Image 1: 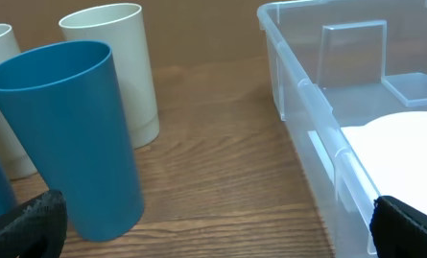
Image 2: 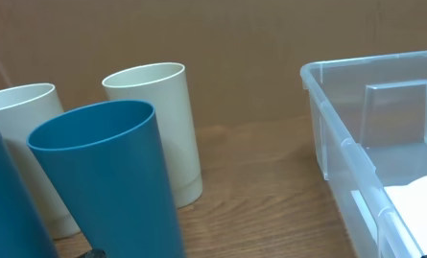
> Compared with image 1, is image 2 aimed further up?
yes
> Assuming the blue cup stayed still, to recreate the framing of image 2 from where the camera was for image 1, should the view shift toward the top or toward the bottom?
toward the top
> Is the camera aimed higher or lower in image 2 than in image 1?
higher
